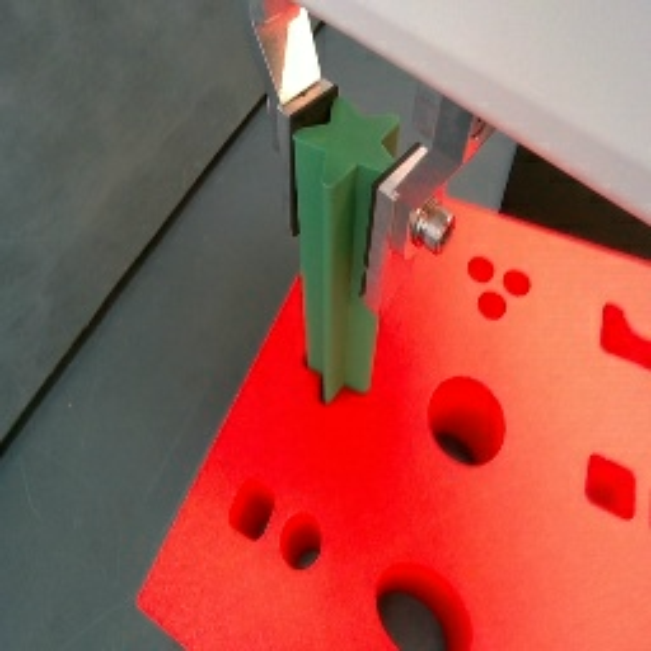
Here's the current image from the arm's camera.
(1) What's the camera's distance to the spot at pixel (235, 331) in mm? Just the number.
Solution: 284
(2) Find the distance between the spot at pixel (542, 354) and the spot at pixel (123, 174). Give it in mm. Just the number.
Solution: 308
(3) Which of these is closer to the viewer: the spot at pixel (542, 354) or the spot at pixel (54, 438)?
Solution: spot at pixel (542, 354)
(4) Checking: how far is the spot at pixel (316, 329) from my camera right now in mm? Just the number.
Solution: 175
(5) Find the depth of the spot at pixel (357, 436). Give it in mm. Just the number.
Solution: 184
(6) What's the depth of the spot at pixel (113, 164) in this frame in mm? Just the number.
Solution: 309
(7) How distant is the spot at pixel (113, 164) from the spot at pixel (316, 329) in mm? Just the number.
Solution: 230
